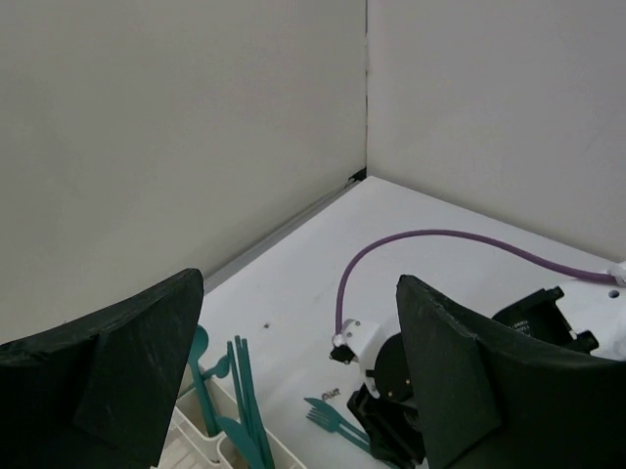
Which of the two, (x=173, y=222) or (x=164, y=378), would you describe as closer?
(x=164, y=378)

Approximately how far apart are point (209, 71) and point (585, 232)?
758mm

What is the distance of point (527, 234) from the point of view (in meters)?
0.806

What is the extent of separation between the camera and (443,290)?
0.702 meters

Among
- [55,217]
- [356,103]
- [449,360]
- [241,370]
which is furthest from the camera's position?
[356,103]

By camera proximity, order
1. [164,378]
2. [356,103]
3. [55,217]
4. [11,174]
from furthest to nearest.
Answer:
[356,103] > [55,217] > [11,174] > [164,378]

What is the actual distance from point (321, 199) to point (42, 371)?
3.013 ft

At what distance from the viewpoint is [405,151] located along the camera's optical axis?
3.081ft

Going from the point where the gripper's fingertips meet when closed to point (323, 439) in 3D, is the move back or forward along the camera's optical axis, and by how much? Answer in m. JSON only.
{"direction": "forward", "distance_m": 0.363}

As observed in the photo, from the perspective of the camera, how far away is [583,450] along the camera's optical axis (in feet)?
0.167

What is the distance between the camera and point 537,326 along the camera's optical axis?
0.993ft

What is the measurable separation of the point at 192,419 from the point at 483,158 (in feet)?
2.415

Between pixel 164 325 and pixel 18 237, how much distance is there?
1.704 feet

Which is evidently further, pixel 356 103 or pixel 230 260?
pixel 356 103

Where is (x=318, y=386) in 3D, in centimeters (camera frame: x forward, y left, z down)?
(57.3, -0.8, 22.2)

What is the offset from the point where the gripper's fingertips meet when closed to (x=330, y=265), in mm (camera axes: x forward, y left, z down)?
(622, -40, 38)

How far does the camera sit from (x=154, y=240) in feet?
2.169

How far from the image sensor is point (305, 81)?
76.7cm

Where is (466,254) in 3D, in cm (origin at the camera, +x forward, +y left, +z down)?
(77.1, -30.8, 3.3)

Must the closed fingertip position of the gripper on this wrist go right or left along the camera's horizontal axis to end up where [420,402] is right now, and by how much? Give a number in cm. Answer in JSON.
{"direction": "right", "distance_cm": 3.8}

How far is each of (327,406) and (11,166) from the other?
51.5 centimetres

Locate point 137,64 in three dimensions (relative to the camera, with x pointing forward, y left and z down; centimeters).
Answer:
(52.3, 24.1, -23.8)

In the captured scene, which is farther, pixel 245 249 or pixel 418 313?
pixel 245 249

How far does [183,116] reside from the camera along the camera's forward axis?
0.606 meters

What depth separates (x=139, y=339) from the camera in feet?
0.321

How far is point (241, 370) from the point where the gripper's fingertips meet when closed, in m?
0.234

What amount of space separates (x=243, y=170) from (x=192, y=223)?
141 mm
